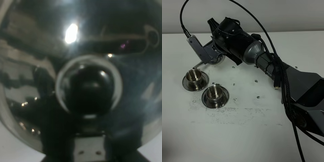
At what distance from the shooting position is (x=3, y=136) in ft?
0.70

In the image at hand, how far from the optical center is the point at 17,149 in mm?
236

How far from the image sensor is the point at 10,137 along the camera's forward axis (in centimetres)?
22.0

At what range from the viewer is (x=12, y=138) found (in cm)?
22.2

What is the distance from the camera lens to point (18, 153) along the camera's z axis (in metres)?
0.24

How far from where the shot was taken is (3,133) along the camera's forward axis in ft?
0.69

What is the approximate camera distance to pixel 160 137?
31.3 cm
